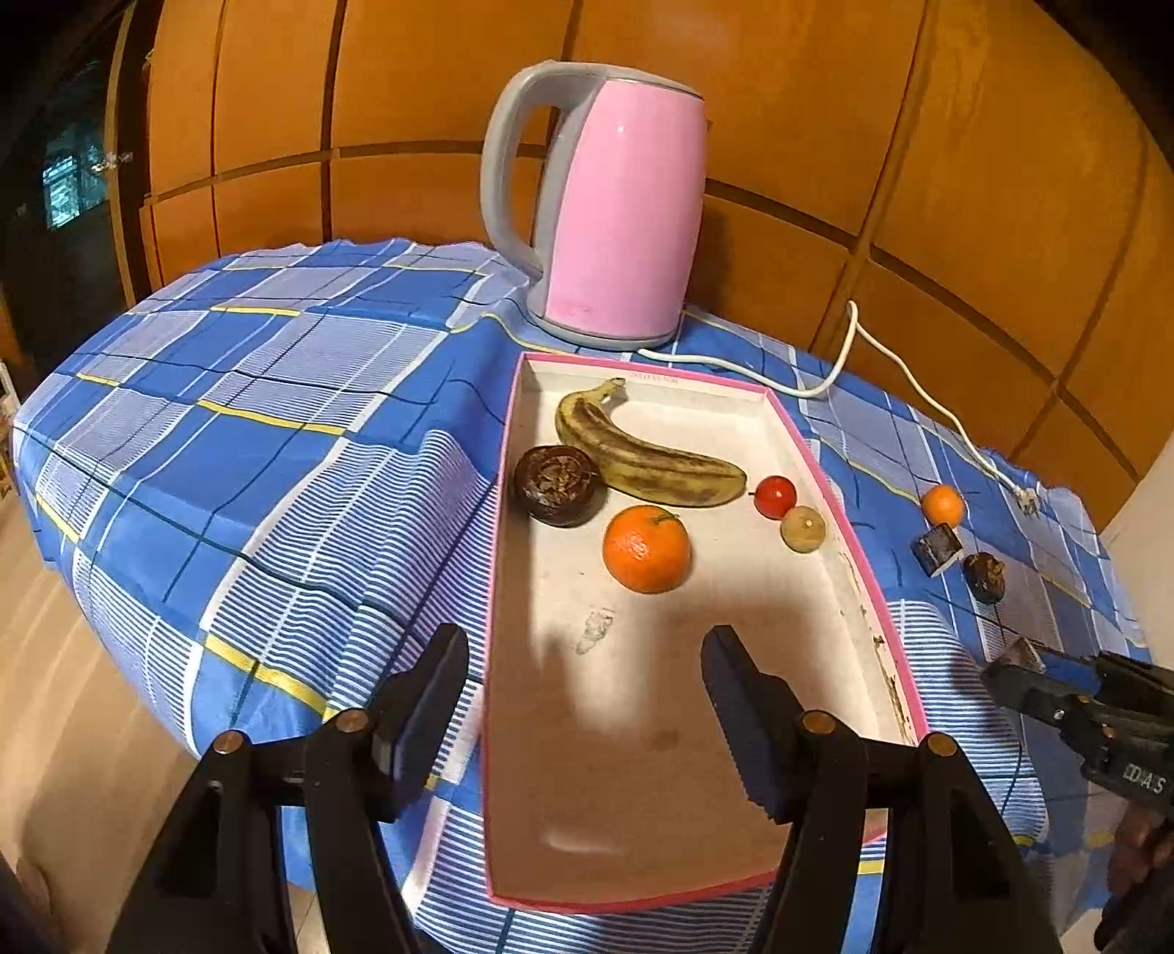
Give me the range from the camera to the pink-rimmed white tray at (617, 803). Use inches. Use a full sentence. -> Along the camera's viewing axis, the pink-rimmed white tray at (617, 803) is 5.5 inches out.
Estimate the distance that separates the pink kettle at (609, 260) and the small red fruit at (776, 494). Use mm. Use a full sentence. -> In the real scene, the pink kettle at (609, 260) and the small red fruit at (776, 494) are separated by 215 millimeters, point to point.
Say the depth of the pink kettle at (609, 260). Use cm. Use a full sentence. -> The pink kettle at (609, 260) has a depth from the camera of 30.8 centimeters.
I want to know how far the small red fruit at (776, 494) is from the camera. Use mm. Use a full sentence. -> From the lens, the small red fruit at (776, 494) is about 242 millimeters away.
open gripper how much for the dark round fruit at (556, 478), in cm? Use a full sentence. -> Measured across, the dark round fruit at (556, 478) comes to 4.1 centimeters.
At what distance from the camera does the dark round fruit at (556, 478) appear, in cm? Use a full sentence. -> The dark round fruit at (556, 478) sits 21.6 centimeters from the camera.
